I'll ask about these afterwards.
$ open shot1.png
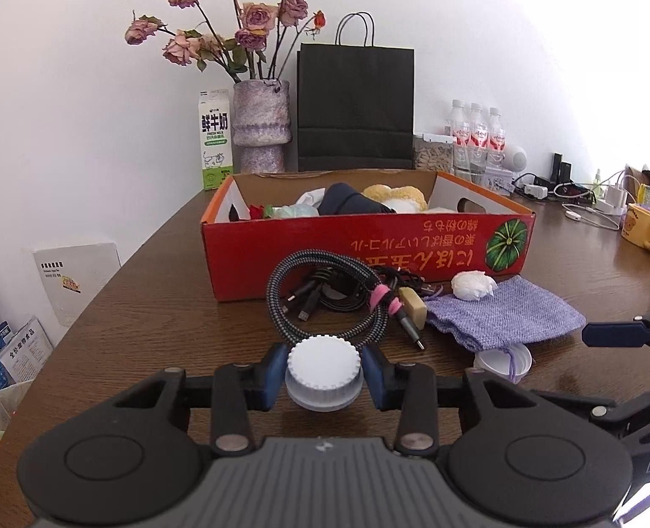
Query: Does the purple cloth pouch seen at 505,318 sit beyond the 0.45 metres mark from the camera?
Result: No
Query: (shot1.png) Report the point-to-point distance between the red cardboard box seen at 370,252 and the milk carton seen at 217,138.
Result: 0.539 metres
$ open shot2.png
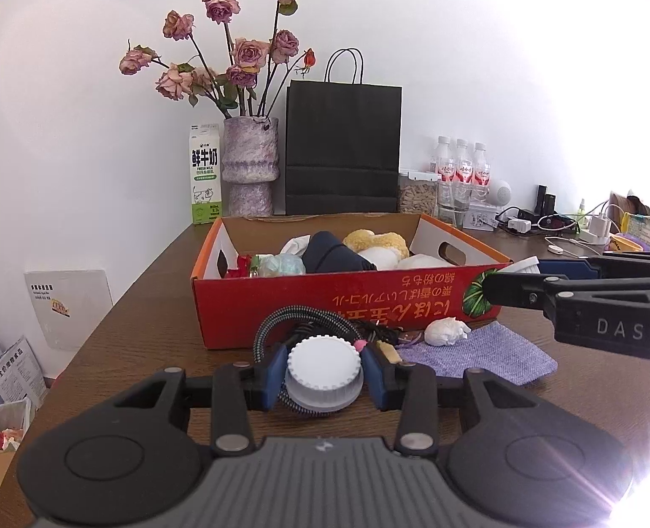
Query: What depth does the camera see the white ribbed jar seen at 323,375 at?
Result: 0.136 metres
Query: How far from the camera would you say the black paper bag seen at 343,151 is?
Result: 0.665 metres
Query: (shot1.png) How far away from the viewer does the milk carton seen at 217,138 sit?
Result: 0.635 metres
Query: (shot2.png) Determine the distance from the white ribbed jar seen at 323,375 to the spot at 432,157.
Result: 0.762 metres
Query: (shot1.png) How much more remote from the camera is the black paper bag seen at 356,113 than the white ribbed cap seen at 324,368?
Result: 0.486 metres
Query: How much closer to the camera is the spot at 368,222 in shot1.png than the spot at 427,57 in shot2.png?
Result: 0.440 metres
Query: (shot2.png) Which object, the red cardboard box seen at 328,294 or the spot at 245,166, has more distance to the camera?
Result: The spot at 245,166
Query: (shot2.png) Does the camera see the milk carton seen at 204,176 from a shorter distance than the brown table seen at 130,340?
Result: No
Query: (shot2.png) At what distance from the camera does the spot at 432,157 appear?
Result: 0.761 metres
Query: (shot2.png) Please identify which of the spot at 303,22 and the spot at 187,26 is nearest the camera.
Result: The spot at 187,26
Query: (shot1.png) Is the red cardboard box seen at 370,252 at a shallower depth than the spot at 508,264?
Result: Yes
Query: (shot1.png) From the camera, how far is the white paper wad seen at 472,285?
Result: 0.245 metres
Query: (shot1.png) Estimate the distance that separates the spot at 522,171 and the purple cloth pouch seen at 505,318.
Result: 0.771 metres
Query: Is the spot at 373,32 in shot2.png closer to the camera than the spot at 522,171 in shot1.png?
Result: Yes
